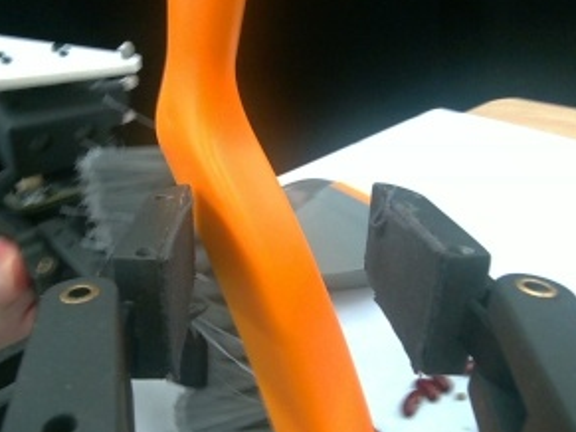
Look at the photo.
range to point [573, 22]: 112cm.
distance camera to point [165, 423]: 27cm.
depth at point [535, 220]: 35cm.
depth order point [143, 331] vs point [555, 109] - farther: Point [555, 109].
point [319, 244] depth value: 39cm.
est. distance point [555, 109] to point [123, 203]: 55cm.
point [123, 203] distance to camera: 18cm.
